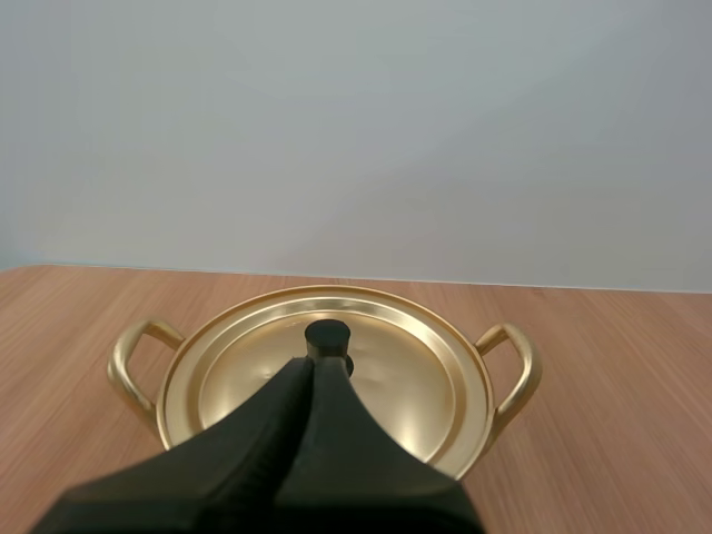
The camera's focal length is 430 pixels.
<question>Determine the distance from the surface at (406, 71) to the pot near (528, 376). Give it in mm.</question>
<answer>259 mm.</answer>
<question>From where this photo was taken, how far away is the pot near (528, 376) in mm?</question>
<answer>208 mm.</answer>
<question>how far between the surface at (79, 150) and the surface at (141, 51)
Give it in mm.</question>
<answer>112 mm.</answer>
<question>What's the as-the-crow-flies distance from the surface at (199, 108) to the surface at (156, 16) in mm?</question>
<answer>72 mm.</answer>
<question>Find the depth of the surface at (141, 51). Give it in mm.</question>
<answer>343 mm.</answer>
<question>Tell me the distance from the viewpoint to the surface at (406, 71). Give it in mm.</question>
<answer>350 mm.</answer>
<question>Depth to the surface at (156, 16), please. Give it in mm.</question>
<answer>330 mm.</answer>
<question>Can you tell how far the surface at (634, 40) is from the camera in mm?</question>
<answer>339 mm.</answer>
